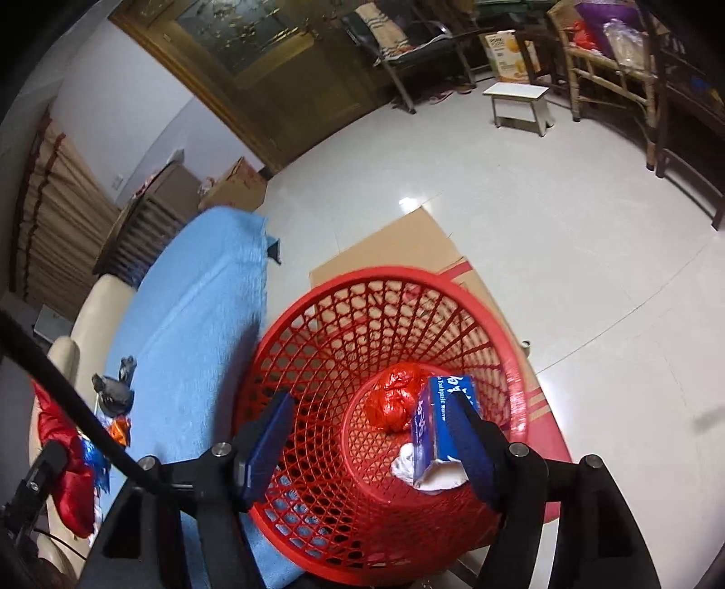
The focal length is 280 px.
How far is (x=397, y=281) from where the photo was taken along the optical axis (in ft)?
0.716

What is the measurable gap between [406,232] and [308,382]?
0.260 metres

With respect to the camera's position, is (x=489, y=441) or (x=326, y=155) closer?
(x=489, y=441)

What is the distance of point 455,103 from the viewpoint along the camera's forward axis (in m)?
1.393

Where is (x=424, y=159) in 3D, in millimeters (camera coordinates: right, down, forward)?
(297, -802, 1221)

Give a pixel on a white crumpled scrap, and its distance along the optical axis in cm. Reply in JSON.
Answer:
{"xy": [408, 462], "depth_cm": 23.2}

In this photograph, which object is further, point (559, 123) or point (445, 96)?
point (445, 96)

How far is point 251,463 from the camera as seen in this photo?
0.070m

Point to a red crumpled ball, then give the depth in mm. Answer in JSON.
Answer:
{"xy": [392, 403], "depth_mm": 272}

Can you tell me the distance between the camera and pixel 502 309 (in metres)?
0.711

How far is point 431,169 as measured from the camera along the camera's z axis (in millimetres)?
1158

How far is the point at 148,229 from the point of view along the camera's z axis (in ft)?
5.250

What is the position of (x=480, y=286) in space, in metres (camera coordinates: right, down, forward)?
(0.141, -0.040, 0.322)

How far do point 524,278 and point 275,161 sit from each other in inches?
92.08

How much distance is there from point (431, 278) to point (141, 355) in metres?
0.463

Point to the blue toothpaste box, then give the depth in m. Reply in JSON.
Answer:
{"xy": [435, 422], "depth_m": 0.199}

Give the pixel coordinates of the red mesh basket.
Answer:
(317, 317)

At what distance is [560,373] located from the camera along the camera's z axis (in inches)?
21.81

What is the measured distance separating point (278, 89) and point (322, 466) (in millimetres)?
2568

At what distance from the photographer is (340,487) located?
257mm
